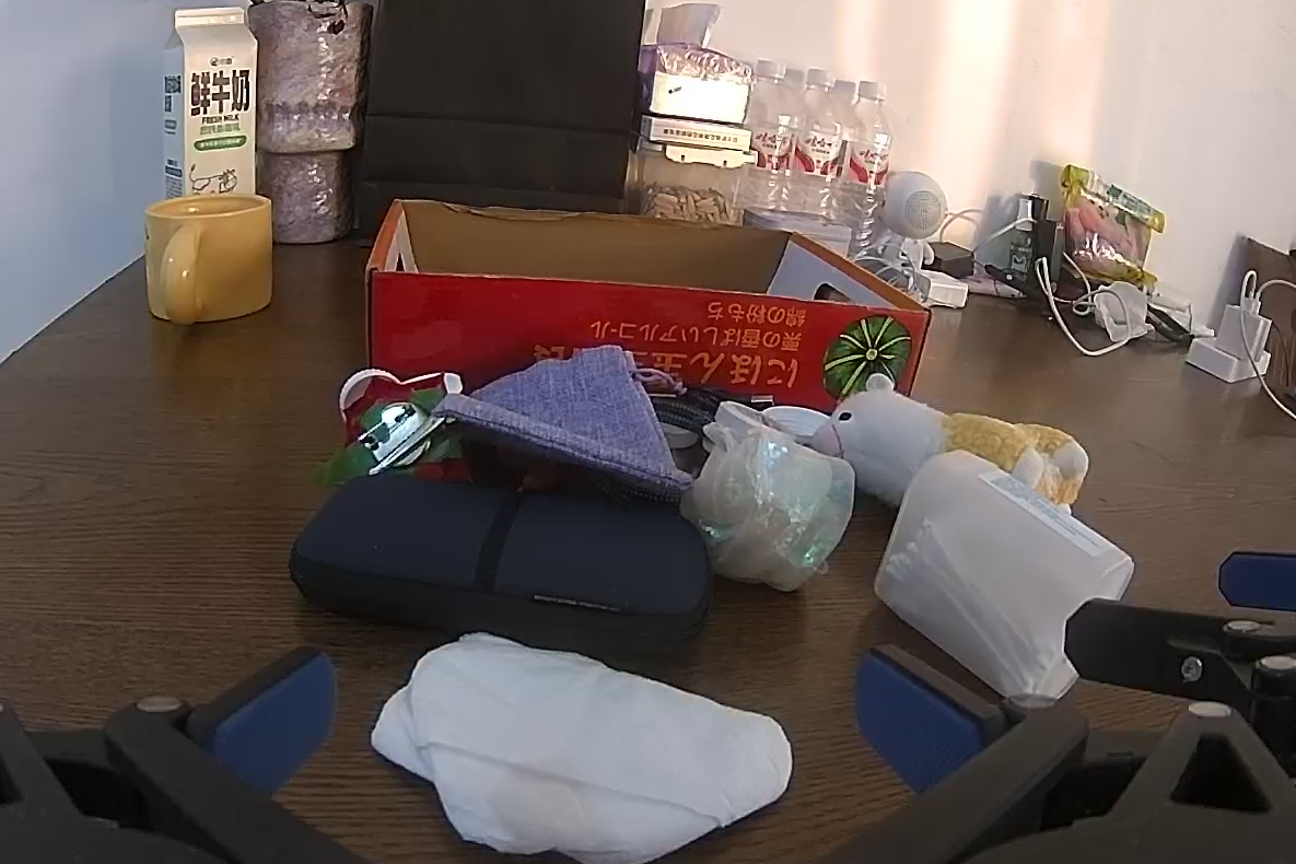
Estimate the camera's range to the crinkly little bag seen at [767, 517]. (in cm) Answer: ~28.3 centimeters
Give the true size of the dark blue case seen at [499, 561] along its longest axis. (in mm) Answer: ~142 millimeters
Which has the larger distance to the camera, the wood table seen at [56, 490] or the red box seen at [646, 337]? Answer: The red box
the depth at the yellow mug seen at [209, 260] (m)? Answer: ~0.503 meters
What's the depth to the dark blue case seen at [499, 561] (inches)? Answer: ~10.3 inches
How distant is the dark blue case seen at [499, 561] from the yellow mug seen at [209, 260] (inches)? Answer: ~14.8 inches
